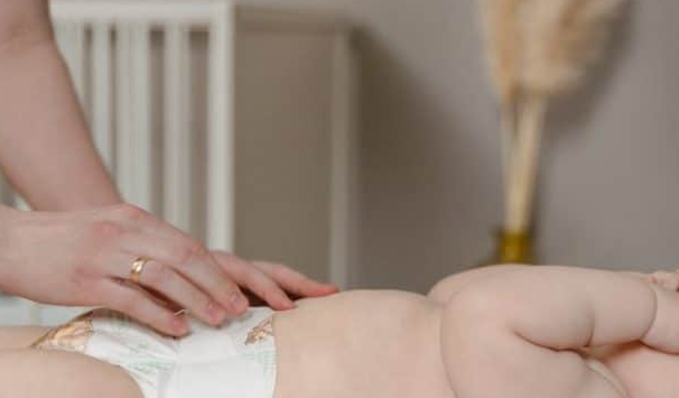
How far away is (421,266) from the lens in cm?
392

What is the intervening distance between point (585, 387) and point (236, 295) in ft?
1.04

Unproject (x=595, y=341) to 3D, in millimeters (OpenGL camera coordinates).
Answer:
(227, -126, -1294)

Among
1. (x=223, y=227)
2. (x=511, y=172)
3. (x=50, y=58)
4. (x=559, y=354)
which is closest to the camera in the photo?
(x=559, y=354)

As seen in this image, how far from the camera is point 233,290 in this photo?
1.30 m

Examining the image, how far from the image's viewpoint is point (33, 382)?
4.02 feet

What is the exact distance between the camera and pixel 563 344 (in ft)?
4.12

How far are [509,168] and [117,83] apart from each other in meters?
1.00

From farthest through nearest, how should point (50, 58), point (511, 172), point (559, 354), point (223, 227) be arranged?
point (511, 172), point (223, 227), point (50, 58), point (559, 354)

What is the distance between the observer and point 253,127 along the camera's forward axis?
338 centimetres

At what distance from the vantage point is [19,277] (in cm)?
128

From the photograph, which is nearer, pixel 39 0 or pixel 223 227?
pixel 39 0

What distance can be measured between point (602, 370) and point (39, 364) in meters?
0.50

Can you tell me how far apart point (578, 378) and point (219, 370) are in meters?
0.31

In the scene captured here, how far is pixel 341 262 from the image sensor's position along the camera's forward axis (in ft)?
12.7

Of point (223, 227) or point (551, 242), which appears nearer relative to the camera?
point (223, 227)

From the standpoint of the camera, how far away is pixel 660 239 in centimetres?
373

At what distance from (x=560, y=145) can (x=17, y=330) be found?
246 centimetres

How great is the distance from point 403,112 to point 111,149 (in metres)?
0.83

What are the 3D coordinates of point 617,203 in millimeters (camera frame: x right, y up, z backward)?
(711, -11, -3730)

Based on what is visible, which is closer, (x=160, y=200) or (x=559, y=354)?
(x=559, y=354)

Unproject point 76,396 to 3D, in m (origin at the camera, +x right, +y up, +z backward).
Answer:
(-0.22, -0.16, -1.23)

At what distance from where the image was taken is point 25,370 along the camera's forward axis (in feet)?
4.04
